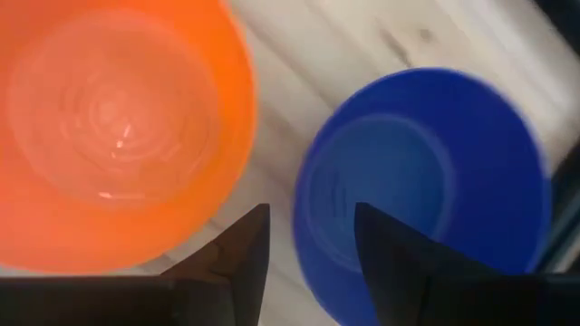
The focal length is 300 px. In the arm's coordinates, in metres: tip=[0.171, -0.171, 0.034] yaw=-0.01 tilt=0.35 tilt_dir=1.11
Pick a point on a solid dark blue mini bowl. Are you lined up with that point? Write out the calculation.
Solid dark blue mini bowl: pixel (425, 190)
Going straight down, the gripper lands at: (295, 198)
Gap right in the image ≈ 0.077 m
Gap up in the image ≈ 0.002 m
Image right, in the arm's axes = (cos(yaw), sin(yaw)) = (cos(-0.01), sin(-0.01)) = (1.000, -0.010)
Image up, in the arm's axes = (-sin(yaw), cos(yaw)) = (0.010, 1.000)
Move = gap right × image right + gap up × image up = 0.077 × (1.000, -0.010) + 0.002 × (0.010, 1.000) = (0.077, 0.001) m
Target = tip + move = (0.171, -0.171) + (0.077, 0.001) = (0.248, -0.170) m
Distance to move = √(0.077² + 0.001²) = 0.077 m
Lined up (within 0.02 m)? 0.077 ≥ 0.02, so no
